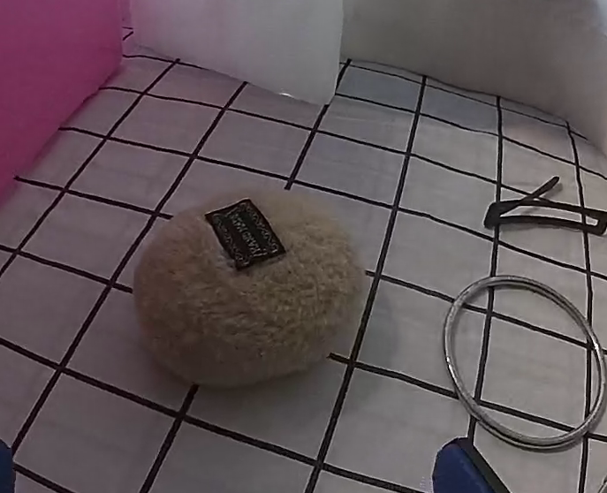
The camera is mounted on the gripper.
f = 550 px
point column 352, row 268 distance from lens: 172 mm
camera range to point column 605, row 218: 233 mm
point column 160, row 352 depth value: 158 mm
